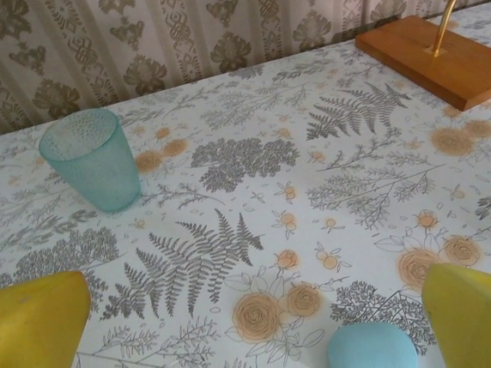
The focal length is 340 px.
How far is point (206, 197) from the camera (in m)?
0.373
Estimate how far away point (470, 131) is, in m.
0.389
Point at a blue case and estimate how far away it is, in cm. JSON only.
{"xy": [373, 346], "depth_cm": 22.7}
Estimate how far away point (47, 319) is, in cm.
8.0
